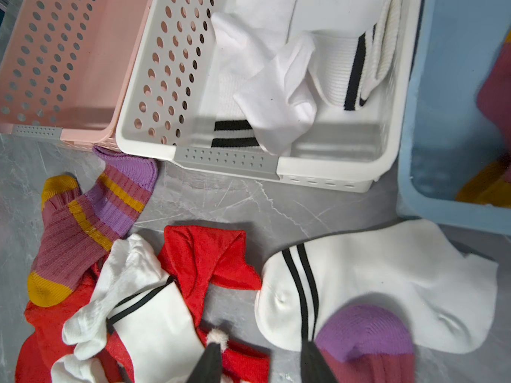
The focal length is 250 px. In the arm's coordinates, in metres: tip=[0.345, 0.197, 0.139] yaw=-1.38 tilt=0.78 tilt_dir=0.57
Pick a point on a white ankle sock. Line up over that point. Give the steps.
White ankle sock: pixel (400, 269)
Spot straight below the gripper: (306, 316)
Offset right in the picture ~ 0.072 m
Offset up in the picture ~ 0.035 m
Picture right, in the arm's axes = (cos(yaw), sin(yaw)) = (cos(-1.38), sin(-1.38)) = (0.190, -0.982)
Picture up, in the arm's axes = (-sin(yaw), cos(yaw)) = (0.982, 0.190)
Move = offset right * picture right + offset up * picture up = 0.072 * (0.190, -0.982) + 0.035 * (0.982, 0.190) = (0.048, -0.064) m
New position = tip + move = (0.345, 0.197) + (0.048, -0.064) = (0.393, 0.133) m
Length of the move = sqrt(0.048**2 + (-0.064)**2) = 0.080 m
Lined up before the move (within 0.02 m)? 0.080 >= 0.02, so no
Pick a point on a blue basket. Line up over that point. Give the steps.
Blue basket: pixel (452, 141)
Spot straight below the gripper: (306, 316)
Offset right in the picture ~ 0.118 m
Offset up in the picture ~ 0.127 m
Picture right, in the arm's axes = (cos(yaw), sin(yaw)) = (cos(-1.38), sin(-1.38)) = (0.190, -0.982)
Picture up, in the arm's axes = (-sin(yaw), cos(yaw)) = (0.982, 0.190)
Move = offset right * picture right + offset up * picture up = 0.118 * (0.190, -0.982) + 0.127 * (0.982, 0.190) = (0.147, -0.092) m
New position = tip + move = (0.345, 0.197) + (0.147, -0.092) = (0.492, 0.105) m
Length of the move = sqrt(0.147**2 + (-0.092)**2) = 0.173 m
Lined up before the move (within 0.02 m)? 0.173 >= 0.02, so no
